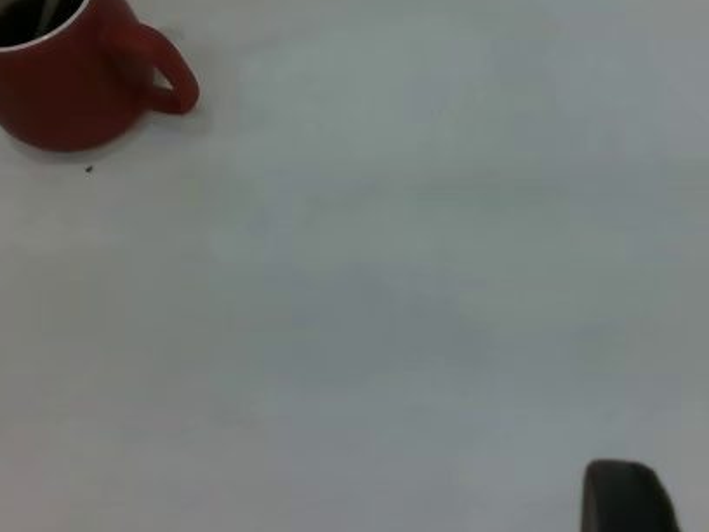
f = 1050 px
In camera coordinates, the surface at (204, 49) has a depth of 62.1 centimeters.
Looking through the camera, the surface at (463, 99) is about 58.5 centimeters away.
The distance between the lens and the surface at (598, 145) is 56.1 centimeters.
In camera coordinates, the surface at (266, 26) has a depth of 62.4 centimeters.
